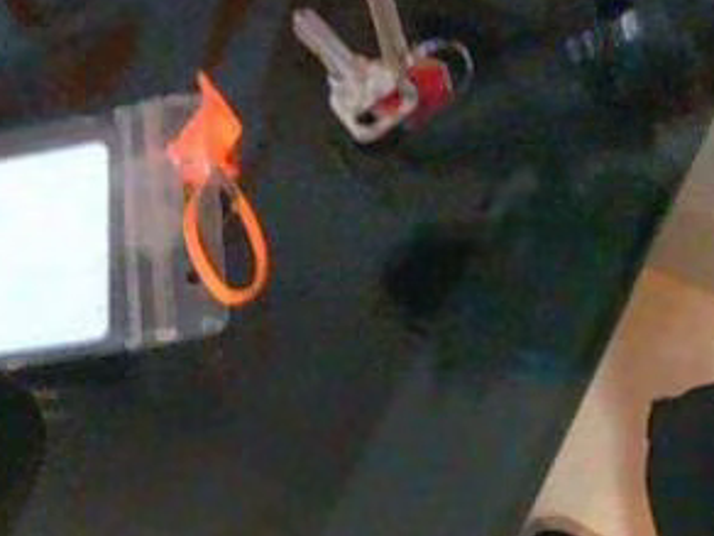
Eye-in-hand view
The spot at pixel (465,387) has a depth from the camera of 248 millimetres.
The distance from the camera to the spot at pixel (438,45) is 266 millimetres.
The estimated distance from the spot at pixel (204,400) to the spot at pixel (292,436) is 23 millimetres.
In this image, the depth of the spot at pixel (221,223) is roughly 230 millimetres.
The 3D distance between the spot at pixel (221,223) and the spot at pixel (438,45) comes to 79 millimetres.
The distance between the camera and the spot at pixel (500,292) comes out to 257 millimetres.
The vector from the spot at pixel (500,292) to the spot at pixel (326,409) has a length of 54 millimetres.
